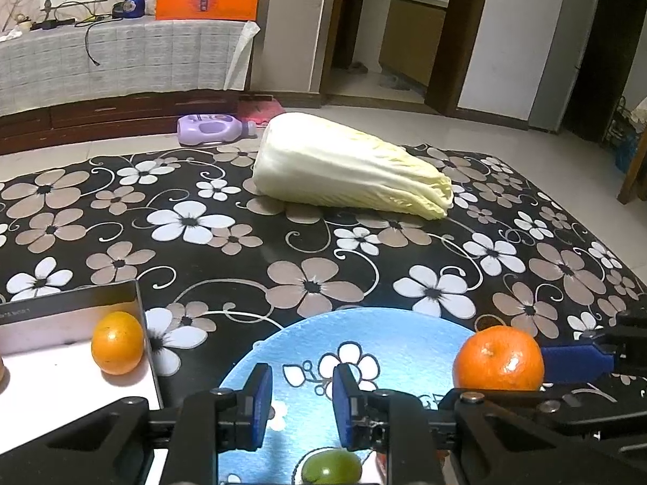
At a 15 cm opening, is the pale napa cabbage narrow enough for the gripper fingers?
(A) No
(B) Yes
B
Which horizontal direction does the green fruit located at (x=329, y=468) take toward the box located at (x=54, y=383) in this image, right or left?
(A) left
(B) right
A
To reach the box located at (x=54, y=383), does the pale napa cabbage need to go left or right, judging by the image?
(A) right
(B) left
B
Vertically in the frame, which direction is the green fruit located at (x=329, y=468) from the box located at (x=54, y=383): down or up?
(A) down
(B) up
A
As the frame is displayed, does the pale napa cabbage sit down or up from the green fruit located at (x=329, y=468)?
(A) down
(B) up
B
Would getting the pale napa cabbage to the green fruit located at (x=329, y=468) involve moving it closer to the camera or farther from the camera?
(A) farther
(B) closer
B
